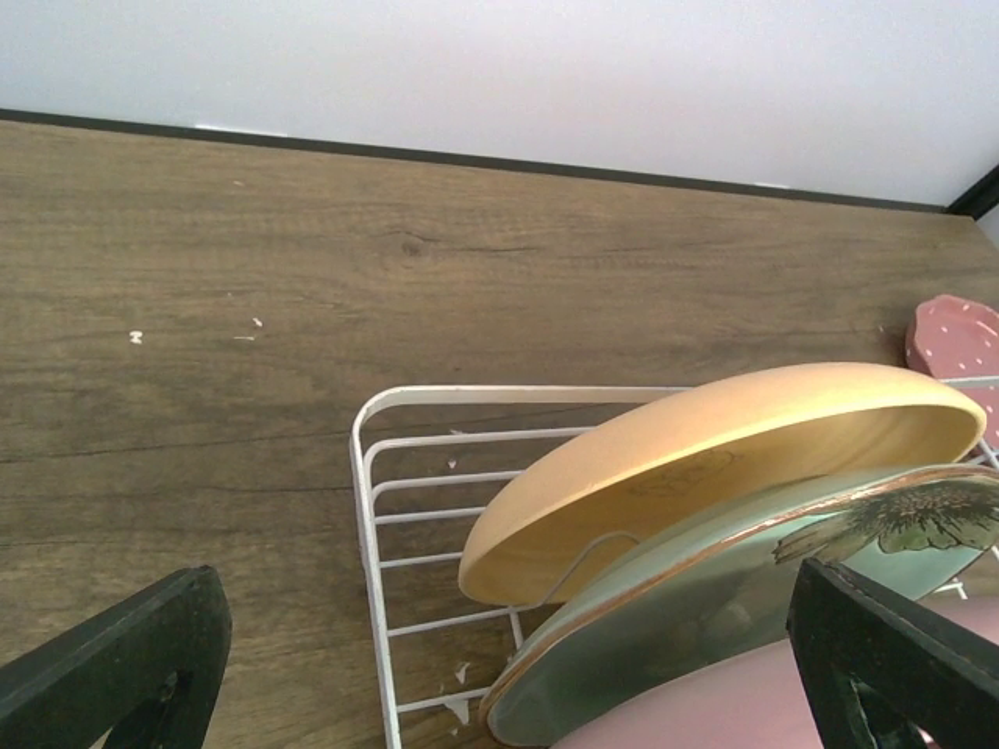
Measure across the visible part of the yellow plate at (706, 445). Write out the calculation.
Physical size ~ 15.5 cm
Edge pixels: (462, 554), (939, 382)
Size in pixels = sqrt((939 - 462)**2 + (554 - 382)**2) = 507 px
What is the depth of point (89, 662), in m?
0.065
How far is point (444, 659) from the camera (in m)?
0.285
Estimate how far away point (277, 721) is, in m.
0.250
